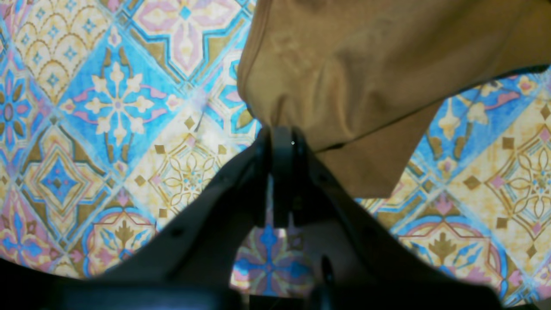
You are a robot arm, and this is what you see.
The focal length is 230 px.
line length the table located at (x=108, y=108) to the spot at (x=103, y=80) (centimetres): 2
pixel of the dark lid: Not in frame
